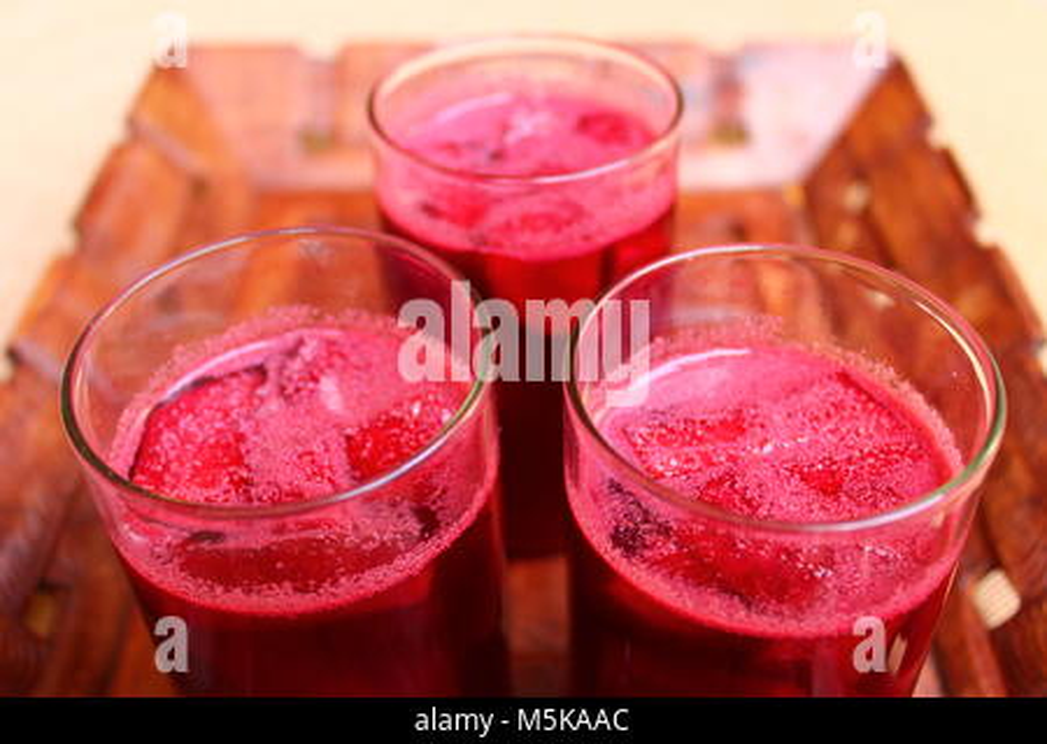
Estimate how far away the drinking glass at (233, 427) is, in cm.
46.0
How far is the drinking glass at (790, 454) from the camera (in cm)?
46.0
